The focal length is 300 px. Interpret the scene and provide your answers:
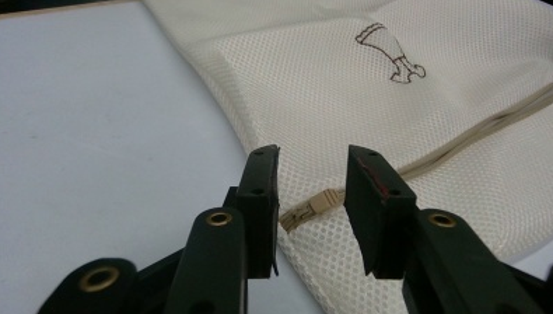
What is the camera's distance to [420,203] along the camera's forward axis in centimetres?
19.4

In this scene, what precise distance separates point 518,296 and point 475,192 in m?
0.179

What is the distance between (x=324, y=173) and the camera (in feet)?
0.656

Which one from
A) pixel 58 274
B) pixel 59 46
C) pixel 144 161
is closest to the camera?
pixel 58 274

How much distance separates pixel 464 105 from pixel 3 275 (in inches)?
13.15

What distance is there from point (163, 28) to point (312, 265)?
0.265m

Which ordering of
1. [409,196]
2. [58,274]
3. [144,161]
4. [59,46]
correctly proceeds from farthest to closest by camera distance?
1. [59,46]
2. [144,161]
3. [58,274]
4. [409,196]

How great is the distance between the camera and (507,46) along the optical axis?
0.313 m

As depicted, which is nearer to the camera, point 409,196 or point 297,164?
point 409,196

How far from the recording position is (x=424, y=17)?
12.88 inches

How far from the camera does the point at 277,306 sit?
15.6cm

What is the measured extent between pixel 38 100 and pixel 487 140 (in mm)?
347

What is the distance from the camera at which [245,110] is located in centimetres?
21.1

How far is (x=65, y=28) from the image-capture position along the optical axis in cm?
29.0

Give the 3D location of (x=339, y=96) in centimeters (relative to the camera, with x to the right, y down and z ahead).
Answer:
(5.3, -5.1, 25.5)

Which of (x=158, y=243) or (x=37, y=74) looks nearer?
(x=158, y=243)

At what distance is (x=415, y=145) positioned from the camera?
227 mm

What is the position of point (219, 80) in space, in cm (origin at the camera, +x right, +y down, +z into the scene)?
(-4.4, -5.9, 23.4)

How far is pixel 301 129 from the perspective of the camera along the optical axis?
224 mm

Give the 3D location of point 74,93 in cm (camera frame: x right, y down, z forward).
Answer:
(-15.7, -5.0, 23.9)

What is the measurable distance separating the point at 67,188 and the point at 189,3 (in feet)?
0.786

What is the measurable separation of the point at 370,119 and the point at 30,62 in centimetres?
28.6

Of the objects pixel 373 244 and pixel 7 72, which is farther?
pixel 7 72
